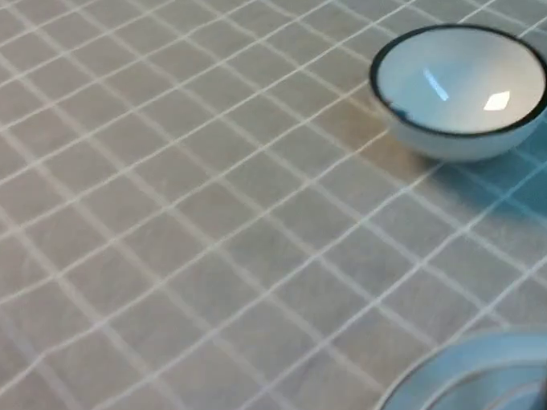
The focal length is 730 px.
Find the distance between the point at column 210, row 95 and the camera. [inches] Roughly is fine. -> 21
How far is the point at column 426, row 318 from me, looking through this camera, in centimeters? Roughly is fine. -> 39
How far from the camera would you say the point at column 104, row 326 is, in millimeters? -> 417
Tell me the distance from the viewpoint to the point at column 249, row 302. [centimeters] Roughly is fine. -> 41
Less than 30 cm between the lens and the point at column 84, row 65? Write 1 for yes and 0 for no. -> 0
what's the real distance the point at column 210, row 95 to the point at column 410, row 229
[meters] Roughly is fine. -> 0.19
